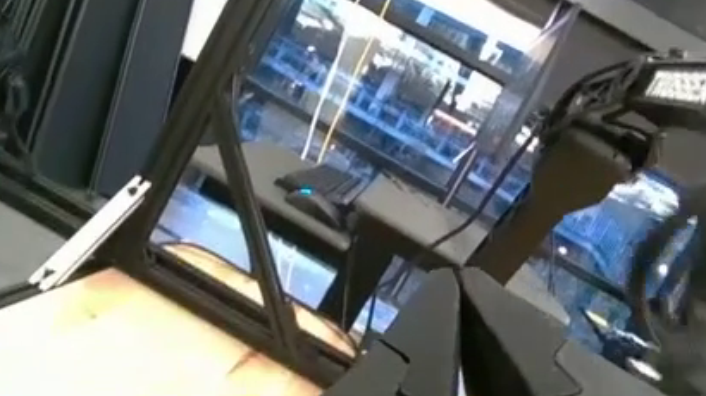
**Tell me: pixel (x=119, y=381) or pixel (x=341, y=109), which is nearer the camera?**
pixel (x=119, y=381)

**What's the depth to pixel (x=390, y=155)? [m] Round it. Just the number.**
3.4

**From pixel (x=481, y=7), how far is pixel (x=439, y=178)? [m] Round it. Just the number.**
1.0

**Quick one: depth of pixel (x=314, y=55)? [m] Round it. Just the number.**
3.4

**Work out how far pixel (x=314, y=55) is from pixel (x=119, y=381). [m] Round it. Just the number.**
3.1

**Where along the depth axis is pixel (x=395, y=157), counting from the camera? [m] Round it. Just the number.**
3.4

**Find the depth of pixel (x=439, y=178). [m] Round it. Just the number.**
3.3

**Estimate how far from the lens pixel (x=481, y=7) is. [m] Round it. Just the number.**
3.2

